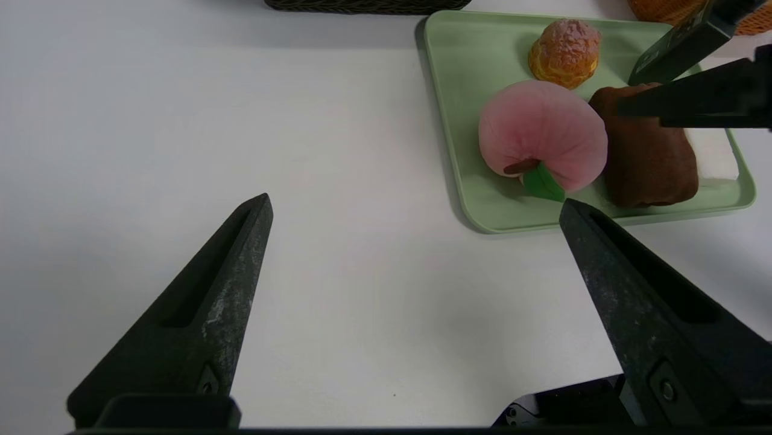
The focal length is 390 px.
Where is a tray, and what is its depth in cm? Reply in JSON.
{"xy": [476, 199], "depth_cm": 38.3}
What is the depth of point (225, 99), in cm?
36.4
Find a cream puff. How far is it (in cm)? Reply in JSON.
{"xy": [564, 53], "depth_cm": 41.4}
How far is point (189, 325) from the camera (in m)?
0.07
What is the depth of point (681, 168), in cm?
38.1
